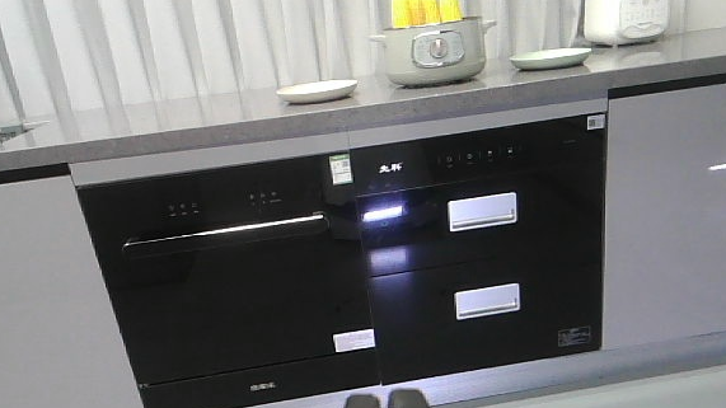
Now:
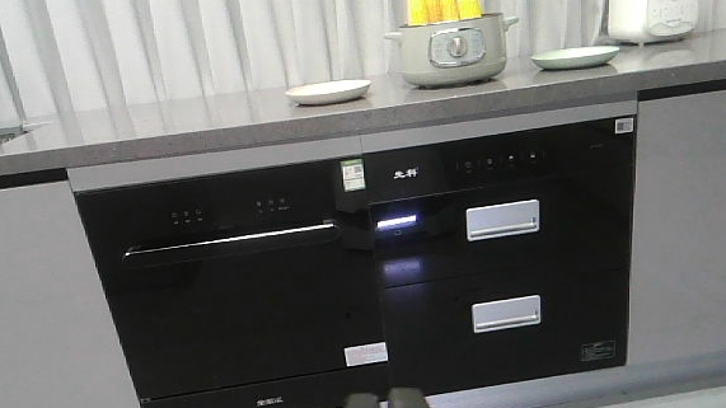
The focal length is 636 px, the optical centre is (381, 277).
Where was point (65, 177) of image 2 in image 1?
[67, 172]
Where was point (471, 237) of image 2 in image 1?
[453, 228]
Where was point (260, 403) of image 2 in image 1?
[253, 388]
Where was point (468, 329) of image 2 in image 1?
[451, 316]
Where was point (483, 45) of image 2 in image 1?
[463, 46]
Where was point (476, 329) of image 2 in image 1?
[459, 316]
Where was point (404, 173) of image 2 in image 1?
[389, 167]
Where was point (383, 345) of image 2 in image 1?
[370, 331]
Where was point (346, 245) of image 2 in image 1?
[335, 236]
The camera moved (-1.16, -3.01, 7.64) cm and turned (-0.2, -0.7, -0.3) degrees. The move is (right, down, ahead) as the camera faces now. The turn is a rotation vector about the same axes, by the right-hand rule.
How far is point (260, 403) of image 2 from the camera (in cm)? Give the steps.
Match in image 1: (253, 388)
Lens distortion: small
Without the rotation = (253, 388) rotated by (0.2, 0.7, 0.3) degrees = (261, 385)
Shift in y = 385 − 403 = -18 px
Pixels from centre = 385 − 277 = 108 px
Depth = (focal length × move down − pixels from centre × move ahead) / shift = (636 × (-3.01) − 108 × 7.64) / (-18) = (-1914.36 − 825.12) / (-18) = -2739.48 / (-18) = 152.2 cm
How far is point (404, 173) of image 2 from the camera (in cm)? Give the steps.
Match in image 1: (389, 167)
Lens distortion: small
Without the rotation = (389, 167) rotated by (0.2, 0.7, 0.3) degrees = (397, 165)
Shift in y = 165 − 173 = -8 px, too small to triangulate
Depth by eye ≈ 133.7 cm
